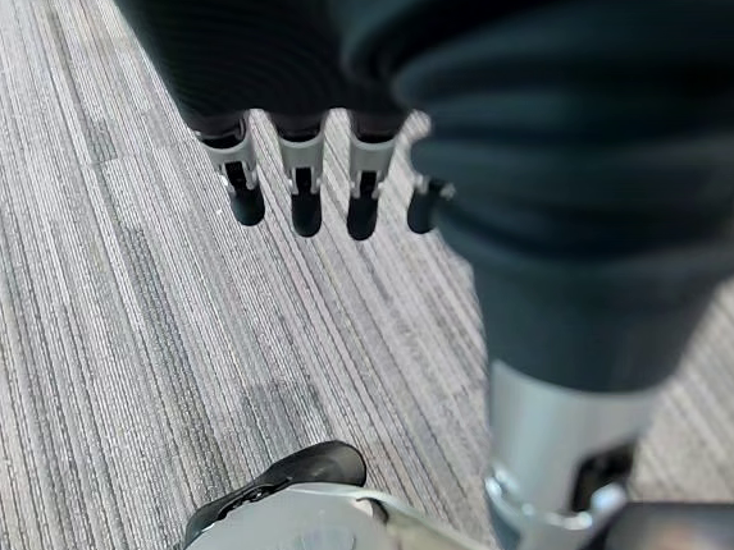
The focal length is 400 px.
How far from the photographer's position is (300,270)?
1.583 ft

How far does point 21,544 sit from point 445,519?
0.40 meters

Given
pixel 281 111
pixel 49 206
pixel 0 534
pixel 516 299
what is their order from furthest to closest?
pixel 49 206 > pixel 0 534 > pixel 281 111 > pixel 516 299

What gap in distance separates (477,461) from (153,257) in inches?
16.98

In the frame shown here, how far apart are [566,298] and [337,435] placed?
39.7 centimetres

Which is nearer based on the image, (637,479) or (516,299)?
(516,299)

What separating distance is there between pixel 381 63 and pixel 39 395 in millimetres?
499

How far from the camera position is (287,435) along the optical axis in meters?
0.41

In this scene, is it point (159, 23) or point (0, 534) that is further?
point (0, 534)

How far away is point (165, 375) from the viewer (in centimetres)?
42.4

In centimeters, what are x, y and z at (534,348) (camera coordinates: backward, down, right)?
(-7.4, 1.4, 3.1)

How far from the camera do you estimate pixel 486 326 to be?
8.2 centimetres

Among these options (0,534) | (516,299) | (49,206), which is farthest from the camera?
(49,206)

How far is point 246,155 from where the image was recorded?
0.16 metres

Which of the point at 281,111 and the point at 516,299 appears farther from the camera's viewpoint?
the point at 281,111

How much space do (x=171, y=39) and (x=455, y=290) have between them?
44.5 cm

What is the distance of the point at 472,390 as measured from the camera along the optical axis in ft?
1.48

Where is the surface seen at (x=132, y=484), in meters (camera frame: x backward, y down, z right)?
(-0.384, 0.207, -0.231)

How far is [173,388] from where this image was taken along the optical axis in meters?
0.42

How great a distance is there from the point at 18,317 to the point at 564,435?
537 mm

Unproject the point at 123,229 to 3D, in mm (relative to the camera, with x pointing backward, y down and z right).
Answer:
(-475, -53, -287)

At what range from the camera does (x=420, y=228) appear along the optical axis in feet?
0.62

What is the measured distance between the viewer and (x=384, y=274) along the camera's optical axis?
0.49 metres
